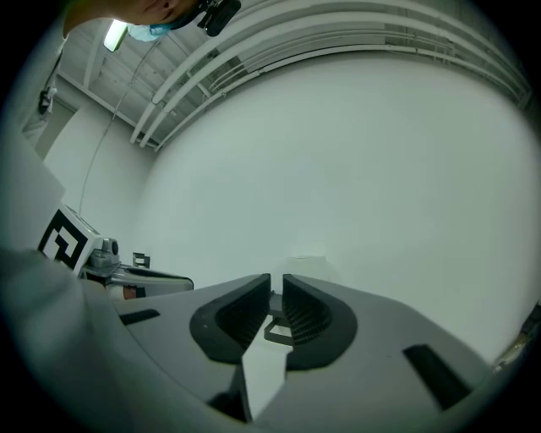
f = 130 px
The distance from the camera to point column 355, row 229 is 29.5cm.
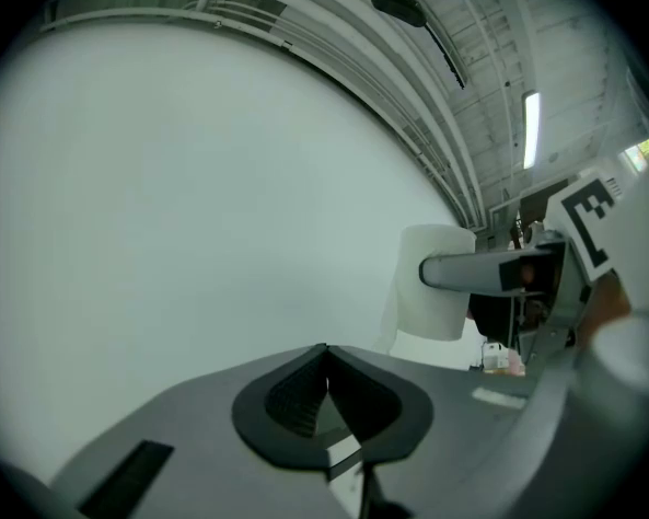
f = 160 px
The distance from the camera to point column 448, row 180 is 169.2cm.
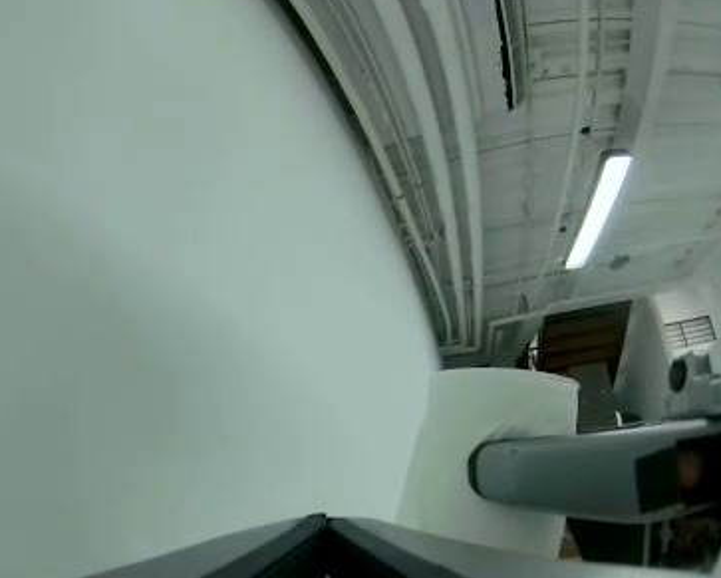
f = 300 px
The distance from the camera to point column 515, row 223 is 243.3cm.
